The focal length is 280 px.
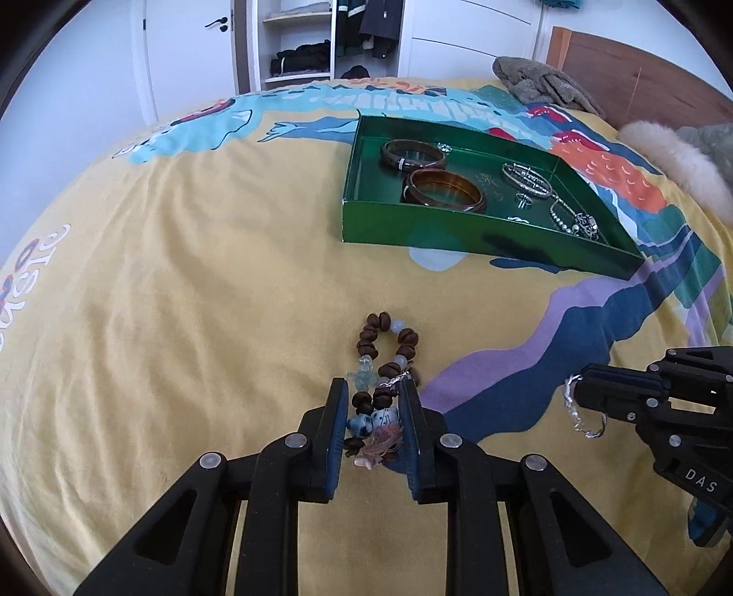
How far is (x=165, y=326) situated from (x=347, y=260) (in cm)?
12.9

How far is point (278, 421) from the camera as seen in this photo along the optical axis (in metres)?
0.126

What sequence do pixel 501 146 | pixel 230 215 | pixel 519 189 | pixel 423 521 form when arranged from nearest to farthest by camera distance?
pixel 423 521
pixel 230 215
pixel 519 189
pixel 501 146

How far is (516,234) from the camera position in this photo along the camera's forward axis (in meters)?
0.181

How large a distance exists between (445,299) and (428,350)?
38 millimetres

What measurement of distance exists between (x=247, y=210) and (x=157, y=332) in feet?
0.411

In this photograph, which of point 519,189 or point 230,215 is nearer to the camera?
point 230,215

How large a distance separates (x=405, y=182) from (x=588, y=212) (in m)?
0.251

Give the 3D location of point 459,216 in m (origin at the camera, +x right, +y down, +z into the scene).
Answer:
(0.057, -0.064, 0.173)

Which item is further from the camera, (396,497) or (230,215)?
(230,215)

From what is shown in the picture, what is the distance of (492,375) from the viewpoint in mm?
143

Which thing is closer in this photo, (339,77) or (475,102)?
(475,102)

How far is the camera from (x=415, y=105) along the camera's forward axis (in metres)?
0.438

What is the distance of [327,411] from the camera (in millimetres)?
95

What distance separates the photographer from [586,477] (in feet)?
0.347

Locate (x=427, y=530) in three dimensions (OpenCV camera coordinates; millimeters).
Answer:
(25, 99, 99)

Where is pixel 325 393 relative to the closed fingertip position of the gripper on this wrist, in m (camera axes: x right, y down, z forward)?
(-0.023, 0.006, 0.005)

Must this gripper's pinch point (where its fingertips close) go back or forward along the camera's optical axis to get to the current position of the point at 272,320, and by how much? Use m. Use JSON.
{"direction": "forward", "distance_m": 0.026}

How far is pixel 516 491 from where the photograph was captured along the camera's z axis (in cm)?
6.1

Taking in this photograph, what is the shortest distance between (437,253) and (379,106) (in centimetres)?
41.8

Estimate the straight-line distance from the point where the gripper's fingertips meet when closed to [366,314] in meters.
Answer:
0.046

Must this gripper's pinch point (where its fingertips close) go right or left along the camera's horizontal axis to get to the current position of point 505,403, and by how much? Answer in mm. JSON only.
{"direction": "right", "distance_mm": 72}

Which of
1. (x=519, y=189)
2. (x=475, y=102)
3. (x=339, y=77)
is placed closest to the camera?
(x=519, y=189)

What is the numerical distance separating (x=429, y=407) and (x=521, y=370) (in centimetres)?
6.0

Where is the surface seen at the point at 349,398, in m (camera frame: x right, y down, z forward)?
(-0.011, 0.040, 0.128)

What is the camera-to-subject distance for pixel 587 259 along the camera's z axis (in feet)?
0.626

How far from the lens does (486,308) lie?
168mm
